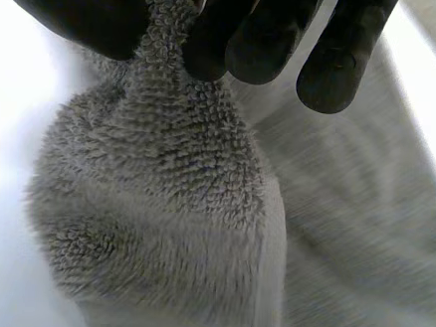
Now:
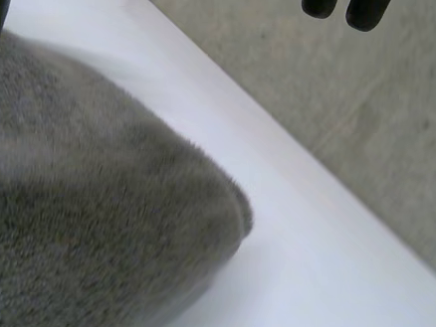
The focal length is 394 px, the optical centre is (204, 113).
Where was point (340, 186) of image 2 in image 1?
out of view
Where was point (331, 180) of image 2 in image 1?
out of view
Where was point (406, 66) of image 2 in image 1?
out of view
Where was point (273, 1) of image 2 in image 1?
out of view
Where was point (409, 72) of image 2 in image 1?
out of view
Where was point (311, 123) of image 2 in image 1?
out of view
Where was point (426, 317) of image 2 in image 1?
out of view
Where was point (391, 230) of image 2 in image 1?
out of view
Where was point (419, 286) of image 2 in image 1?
out of view
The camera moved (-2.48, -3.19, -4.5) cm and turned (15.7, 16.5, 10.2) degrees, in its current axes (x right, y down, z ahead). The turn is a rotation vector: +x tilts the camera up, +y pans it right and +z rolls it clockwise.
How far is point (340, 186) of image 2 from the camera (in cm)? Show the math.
In image 1: out of view, so can't triangulate
Depth ≈ 61.3 cm
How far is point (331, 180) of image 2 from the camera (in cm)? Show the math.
In image 1: out of view, so can't triangulate
Depth ≈ 61.3 cm
